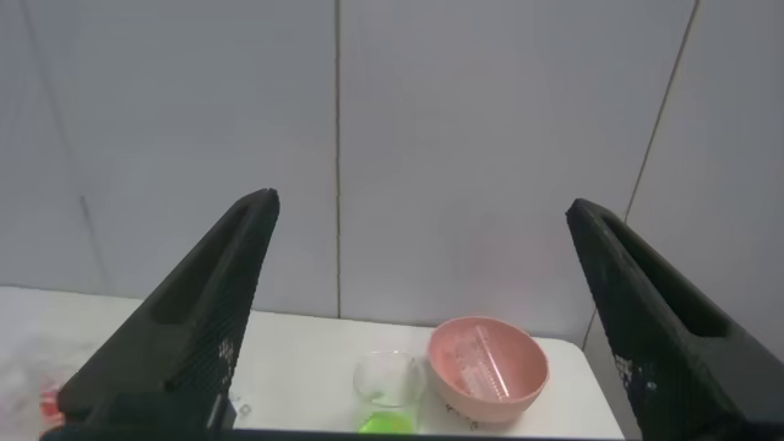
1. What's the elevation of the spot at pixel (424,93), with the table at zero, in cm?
36.4
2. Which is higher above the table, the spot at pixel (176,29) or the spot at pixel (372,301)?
spot at pixel (176,29)
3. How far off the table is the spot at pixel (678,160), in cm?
30.1
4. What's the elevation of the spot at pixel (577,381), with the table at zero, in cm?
0.0
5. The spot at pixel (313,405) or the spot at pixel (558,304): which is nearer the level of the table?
spot at pixel (313,405)
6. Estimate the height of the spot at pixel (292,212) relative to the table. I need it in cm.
18.7
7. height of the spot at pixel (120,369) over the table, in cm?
37.7
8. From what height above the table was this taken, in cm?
42.7
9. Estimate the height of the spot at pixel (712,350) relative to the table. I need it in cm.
37.9
